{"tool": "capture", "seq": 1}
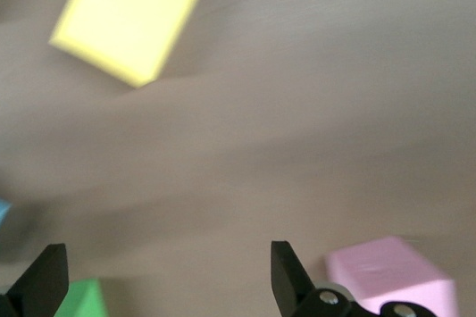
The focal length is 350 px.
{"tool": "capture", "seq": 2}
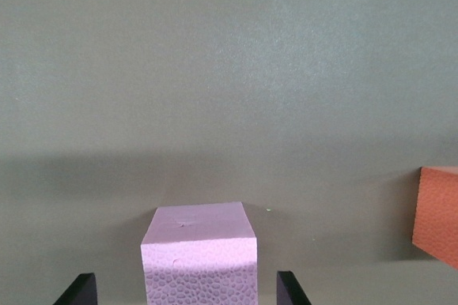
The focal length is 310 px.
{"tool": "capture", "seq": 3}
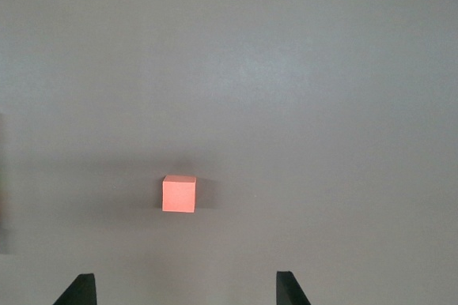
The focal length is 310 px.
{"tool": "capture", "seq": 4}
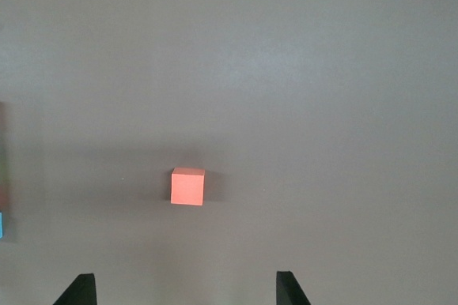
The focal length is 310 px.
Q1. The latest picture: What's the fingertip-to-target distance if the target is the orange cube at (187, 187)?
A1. approx 0.426 metres

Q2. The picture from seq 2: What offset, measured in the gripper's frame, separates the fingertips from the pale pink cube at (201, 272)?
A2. 0.008 metres to the right, 0.006 metres up and 0.006 metres back from the fingertips.

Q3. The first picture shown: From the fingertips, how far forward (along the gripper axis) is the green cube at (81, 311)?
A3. Approximately 0.082 metres.

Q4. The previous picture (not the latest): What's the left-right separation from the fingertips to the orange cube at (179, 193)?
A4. Should be 0.037 metres to the left.

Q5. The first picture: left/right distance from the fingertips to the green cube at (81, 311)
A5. Best guess: 0.071 metres to the left.

